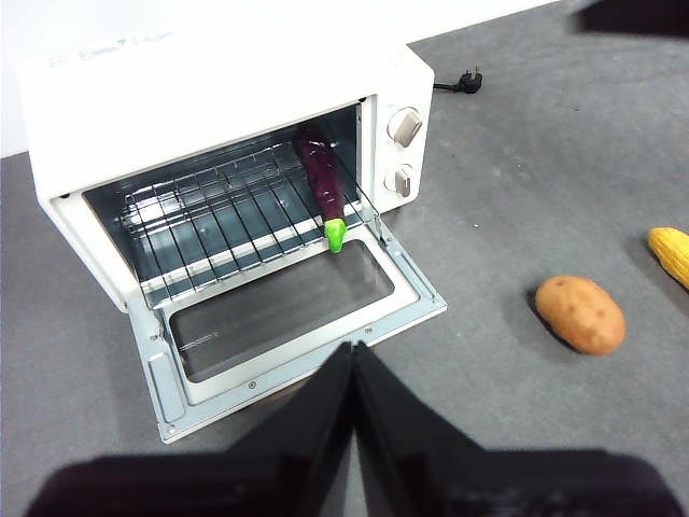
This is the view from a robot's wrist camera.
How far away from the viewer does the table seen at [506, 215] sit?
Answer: ~63cm
